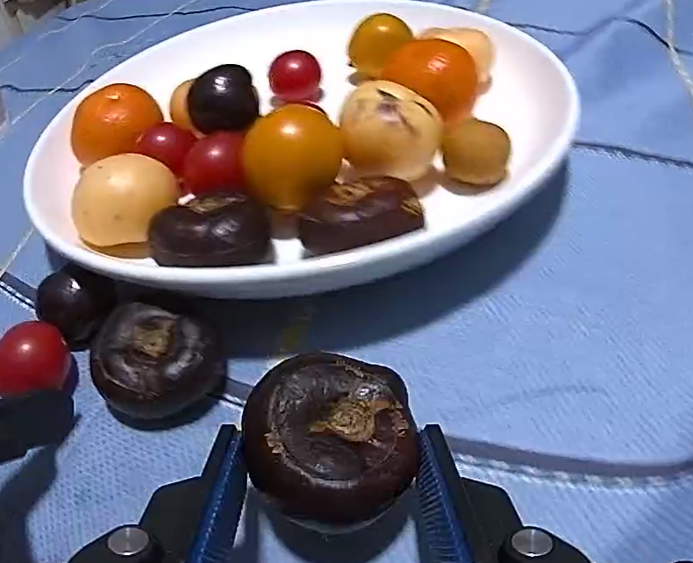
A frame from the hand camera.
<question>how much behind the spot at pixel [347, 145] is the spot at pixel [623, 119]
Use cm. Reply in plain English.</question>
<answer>The spot at pixel [623, 119] is 6.0 cm farther back.</answer>
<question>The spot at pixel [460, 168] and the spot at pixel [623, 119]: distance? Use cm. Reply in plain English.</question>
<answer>Roughly 12.6 cm in a straight line.</answer>
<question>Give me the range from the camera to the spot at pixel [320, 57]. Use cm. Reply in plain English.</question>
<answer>That's 31.2 cm.</answer>
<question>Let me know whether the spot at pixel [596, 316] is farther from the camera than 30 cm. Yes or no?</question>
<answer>No.</answer>
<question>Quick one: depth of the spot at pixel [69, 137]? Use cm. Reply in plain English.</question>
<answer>I'd estimate 24.8 cm.</answer>
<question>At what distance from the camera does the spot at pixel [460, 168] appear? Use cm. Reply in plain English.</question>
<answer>I'd say 19.5 cm.</answer>
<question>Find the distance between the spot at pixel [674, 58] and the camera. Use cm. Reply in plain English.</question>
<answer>Approximately 30.5 cm.</answer>
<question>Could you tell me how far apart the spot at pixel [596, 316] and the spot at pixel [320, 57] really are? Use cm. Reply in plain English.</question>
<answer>About 22.9 cm.</answer>
